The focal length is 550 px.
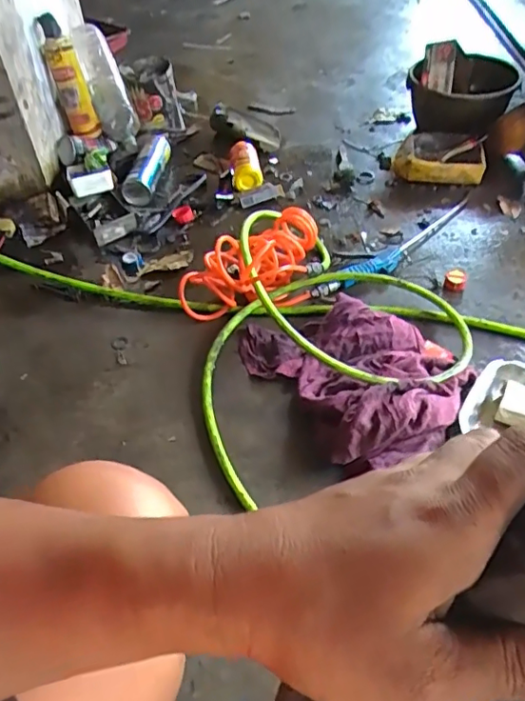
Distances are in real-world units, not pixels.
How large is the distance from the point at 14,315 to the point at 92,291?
167 mm

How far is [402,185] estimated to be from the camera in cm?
128.1

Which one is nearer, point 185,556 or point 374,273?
point 185,556

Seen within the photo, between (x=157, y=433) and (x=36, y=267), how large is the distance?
468mm

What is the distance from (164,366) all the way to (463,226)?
703 millimetres

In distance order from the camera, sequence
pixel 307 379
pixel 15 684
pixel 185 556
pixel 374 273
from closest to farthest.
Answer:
pixel 185 556
pixel 15 684
pixel 307 379
pixel 374 273

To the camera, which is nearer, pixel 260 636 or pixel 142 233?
pixel 260 636

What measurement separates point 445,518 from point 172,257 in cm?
100.7

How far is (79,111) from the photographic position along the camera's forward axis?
1353 mm

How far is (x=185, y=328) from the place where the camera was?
3.215 ft

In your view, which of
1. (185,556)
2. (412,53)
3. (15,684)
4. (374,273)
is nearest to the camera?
(185,556)

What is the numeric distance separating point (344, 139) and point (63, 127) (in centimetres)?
73.6

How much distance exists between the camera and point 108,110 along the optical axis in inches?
54.49

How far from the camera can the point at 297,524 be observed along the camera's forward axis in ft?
0.647

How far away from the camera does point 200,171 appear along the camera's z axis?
52.63 inches

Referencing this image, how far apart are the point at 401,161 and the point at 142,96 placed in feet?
2.148

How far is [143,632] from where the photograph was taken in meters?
0.197

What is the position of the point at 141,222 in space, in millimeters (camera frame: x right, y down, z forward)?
(-267, -282, 1218)

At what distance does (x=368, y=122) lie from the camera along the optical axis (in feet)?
5.091

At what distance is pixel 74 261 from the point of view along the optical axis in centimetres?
118.2

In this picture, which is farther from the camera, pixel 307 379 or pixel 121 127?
pixel 121 127

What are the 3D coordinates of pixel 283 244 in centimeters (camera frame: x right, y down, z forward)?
(4.0, -19.9, 104.0)

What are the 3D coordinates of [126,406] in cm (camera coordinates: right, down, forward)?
(-21.9, 8.9, 89.0)
